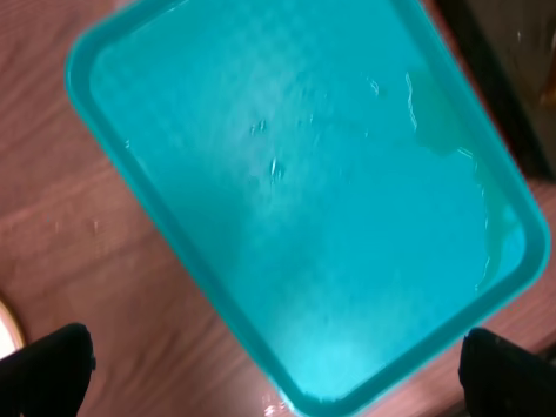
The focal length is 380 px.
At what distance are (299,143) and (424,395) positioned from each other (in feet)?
0.909

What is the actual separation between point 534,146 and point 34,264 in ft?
1.541

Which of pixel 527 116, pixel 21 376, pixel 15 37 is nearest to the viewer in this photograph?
pixel 21 376

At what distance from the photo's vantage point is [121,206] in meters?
0.332

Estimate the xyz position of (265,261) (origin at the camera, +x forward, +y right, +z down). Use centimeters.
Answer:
(34.7, -1.2, 4.8)

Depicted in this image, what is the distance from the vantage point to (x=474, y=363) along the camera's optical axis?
0.090 meters

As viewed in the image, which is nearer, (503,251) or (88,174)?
(88,174)

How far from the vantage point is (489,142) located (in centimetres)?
35.8

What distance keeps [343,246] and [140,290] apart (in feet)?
0.617

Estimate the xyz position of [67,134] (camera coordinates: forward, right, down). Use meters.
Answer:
(0.323, -0.180, -0.063)

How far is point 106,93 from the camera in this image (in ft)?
1.058

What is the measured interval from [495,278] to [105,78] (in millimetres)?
410

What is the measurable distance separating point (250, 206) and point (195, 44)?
0.149 metres

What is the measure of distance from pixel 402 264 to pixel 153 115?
266 millimetres

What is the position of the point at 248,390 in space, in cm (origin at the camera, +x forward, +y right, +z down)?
(35.4, -2.7, 17.0)

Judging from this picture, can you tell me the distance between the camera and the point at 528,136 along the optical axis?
366 millimetres

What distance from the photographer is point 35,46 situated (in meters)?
0.317

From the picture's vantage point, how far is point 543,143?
37.5cm

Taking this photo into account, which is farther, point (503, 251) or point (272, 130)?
point (503, 251)

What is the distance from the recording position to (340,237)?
1.166 feet

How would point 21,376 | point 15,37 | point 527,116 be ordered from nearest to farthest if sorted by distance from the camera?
1. point 21,376
2. point 15,37
3. point 527,116

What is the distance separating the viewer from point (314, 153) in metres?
0.348
